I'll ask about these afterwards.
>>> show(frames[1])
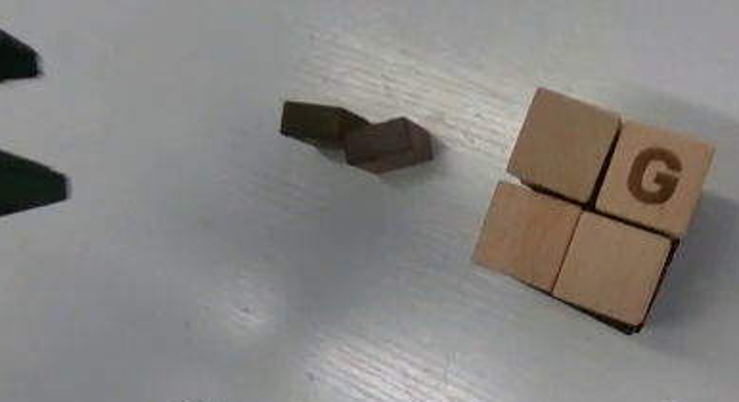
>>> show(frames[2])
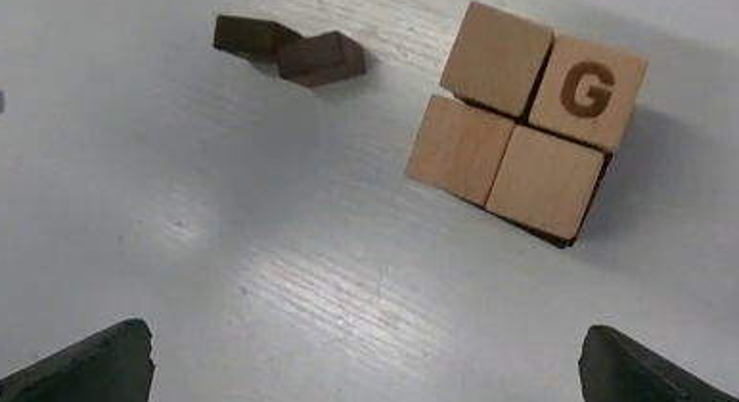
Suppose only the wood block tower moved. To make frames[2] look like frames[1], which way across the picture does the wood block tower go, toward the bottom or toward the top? toward the bottom
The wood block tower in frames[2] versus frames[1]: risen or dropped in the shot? risen
